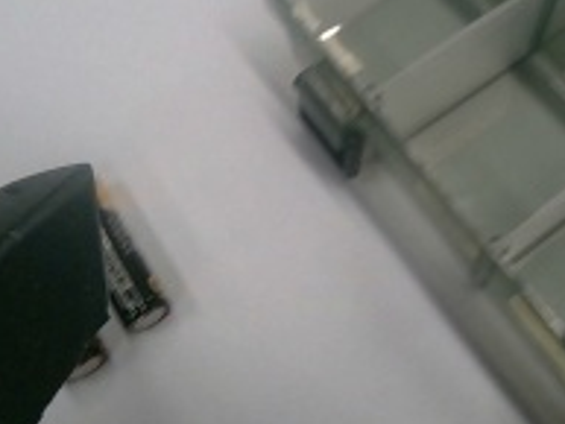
How far away from the viewer does the spot at (502,51) sit? 0.178 m
How far does the spot at (358,273) sit from the spot at (469,182)? 0.043 m
camera distance: the spot at (168,103) less than the spot at (396,296)? no
At what distance from the camera does the spot at (358,273) appear? 0.184 m
The spot at (200,124) farther than the spot at (341,86) by? 0.047 m
Compute the depth of the spot at (469,182) in camera coordinates. 0.185 m
So how far is the spot at (168,103) from the spot at (341,86)? 0.073 m
